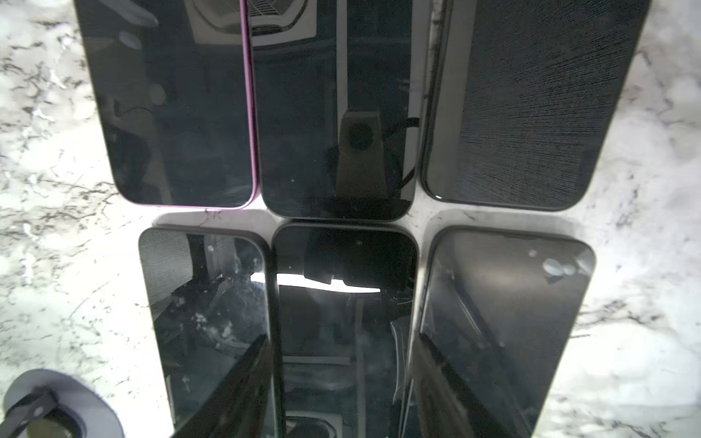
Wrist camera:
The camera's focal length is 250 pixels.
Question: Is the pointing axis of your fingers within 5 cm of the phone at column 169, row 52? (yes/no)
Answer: no

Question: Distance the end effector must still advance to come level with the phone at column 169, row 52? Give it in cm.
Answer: Approximately 5.6 cm.

